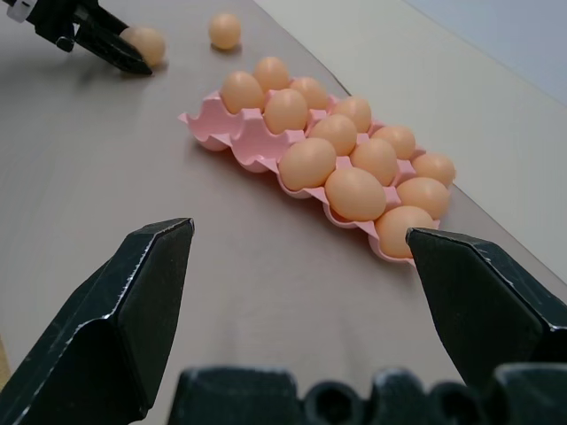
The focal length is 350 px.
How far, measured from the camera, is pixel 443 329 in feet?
0.277

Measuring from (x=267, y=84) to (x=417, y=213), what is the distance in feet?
0.627

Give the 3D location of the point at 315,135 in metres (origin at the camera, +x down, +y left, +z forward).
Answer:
(-0.067, -0.032, 0.304)

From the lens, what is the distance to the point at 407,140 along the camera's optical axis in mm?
321

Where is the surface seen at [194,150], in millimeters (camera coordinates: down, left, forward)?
(-55, 76, 316)

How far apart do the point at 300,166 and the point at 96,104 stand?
8.31 inches

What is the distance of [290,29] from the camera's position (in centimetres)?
53.7

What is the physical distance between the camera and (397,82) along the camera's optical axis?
1.640 feet

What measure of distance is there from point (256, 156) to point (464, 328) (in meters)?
0.246

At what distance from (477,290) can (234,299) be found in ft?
0.591

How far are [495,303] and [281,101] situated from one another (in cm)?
27.3

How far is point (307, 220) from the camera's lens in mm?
293

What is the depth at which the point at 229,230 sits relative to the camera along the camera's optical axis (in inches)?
10.53

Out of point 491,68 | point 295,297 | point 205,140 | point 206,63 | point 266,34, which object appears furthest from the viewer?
point 491,68

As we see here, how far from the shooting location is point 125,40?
0.347 meters

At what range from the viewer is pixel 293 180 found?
27.0 centimetres

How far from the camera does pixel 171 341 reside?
8.1 centimetres

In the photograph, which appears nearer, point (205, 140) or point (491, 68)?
point (205, 140)

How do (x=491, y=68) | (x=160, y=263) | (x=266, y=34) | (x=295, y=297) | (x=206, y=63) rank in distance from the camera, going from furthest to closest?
(x=491, y=68), (x=266, y=34), (x=206, y=63), (x=295, y=297), (x=160, y=263)

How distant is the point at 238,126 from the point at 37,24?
20.6 cm

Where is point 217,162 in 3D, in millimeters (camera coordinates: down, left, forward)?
(-44, 55, 313)

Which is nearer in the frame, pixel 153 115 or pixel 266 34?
pixel 153 115
